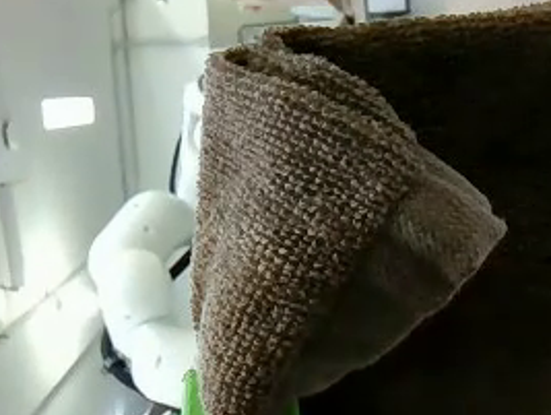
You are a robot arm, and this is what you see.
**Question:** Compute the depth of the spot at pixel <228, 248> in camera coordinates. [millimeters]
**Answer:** About 119 millimeters

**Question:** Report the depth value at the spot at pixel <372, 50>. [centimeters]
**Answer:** About 13.3 centimeters

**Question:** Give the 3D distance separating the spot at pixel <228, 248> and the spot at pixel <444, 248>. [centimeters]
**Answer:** About 3.4 centimeters

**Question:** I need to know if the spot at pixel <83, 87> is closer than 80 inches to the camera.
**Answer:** No

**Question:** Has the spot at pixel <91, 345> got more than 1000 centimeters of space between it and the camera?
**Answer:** No

